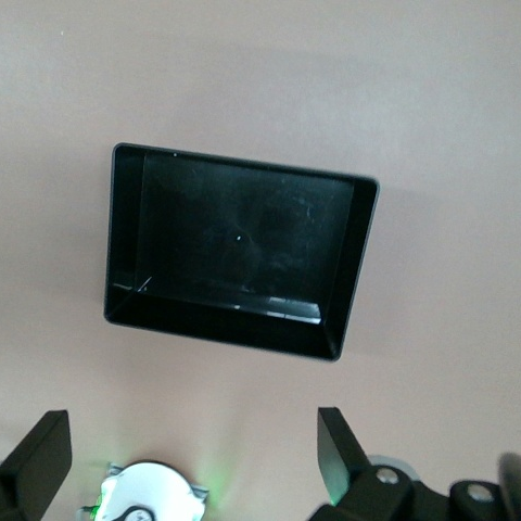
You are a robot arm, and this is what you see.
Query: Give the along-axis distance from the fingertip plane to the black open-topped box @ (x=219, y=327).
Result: 43.4 cm.
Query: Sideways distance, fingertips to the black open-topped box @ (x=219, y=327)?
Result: 1.2 cm right.
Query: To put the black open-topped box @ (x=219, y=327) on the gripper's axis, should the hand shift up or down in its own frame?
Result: Down.
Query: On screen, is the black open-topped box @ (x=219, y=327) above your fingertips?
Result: Yes.
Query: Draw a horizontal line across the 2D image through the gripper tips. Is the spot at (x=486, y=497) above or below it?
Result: Below.
